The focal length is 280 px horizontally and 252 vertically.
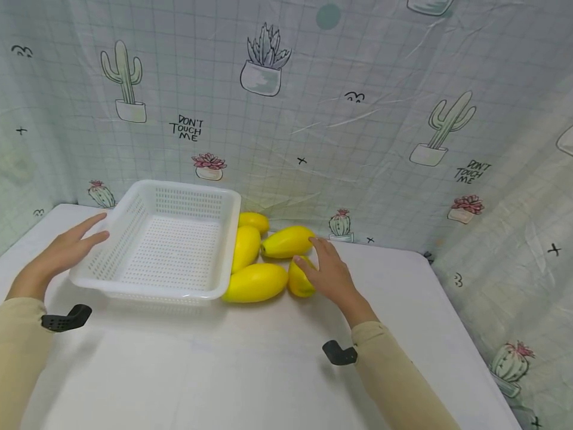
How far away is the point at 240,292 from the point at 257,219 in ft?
0.73

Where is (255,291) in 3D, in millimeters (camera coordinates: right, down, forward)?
(-62, 172, 564)

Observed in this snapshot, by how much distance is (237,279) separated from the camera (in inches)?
22.15

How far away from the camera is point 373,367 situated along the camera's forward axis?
40.0 cm

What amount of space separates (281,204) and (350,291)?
319 millimetres

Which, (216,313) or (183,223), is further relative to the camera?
(183,223)

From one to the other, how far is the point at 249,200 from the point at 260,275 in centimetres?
22.9

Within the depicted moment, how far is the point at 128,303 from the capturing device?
0.50 metres

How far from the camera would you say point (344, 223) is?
0.77 meters

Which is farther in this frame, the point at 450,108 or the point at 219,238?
the point at 219,238

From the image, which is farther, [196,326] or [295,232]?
[295,232]

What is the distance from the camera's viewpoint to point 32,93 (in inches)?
20.23

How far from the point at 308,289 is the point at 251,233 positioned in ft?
0.60

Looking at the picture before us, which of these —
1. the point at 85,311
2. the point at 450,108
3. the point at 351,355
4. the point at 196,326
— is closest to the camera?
the point at 85,311

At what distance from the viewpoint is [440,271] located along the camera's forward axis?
76.9cm

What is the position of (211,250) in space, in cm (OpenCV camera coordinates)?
(-18.0, 9.4, 65.7)

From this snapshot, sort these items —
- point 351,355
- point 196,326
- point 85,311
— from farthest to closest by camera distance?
point 196,326 > point 351,355 > point 85,311

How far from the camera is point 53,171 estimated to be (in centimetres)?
63.8

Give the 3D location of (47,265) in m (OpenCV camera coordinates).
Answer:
(-0.348, 0.081, 0.371)

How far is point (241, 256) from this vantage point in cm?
60.2

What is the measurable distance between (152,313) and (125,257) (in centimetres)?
16.4

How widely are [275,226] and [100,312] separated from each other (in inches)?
18.15

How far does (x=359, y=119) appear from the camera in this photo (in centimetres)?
58.5
